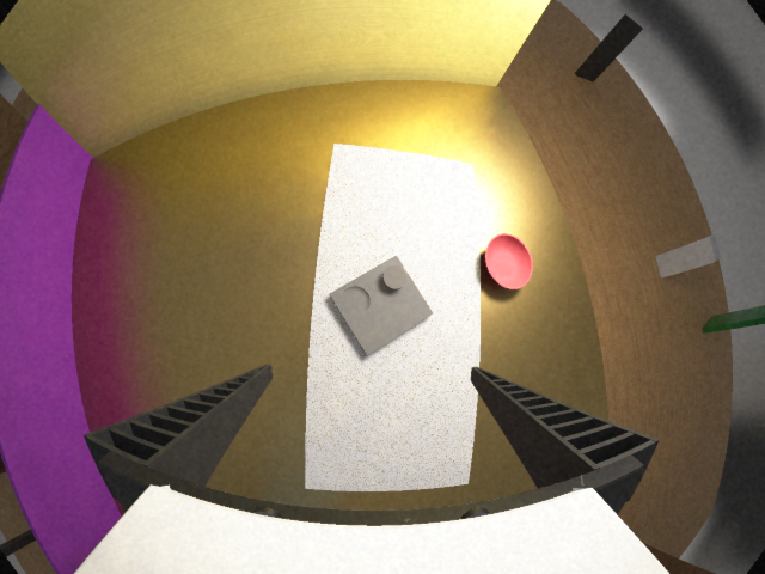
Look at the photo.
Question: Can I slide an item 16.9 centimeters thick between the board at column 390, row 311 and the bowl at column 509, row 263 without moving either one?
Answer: no

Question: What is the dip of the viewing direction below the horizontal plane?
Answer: 76°

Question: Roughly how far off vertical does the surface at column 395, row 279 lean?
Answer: 90°

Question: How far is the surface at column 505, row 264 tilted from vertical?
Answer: 90°

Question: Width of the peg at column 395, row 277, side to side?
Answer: 3.5 centimeters

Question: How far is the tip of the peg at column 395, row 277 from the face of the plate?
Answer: 1.2 centimeters

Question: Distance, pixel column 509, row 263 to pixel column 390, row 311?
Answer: 23.4 centimeters

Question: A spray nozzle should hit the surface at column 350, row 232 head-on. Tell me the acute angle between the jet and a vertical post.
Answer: 0°

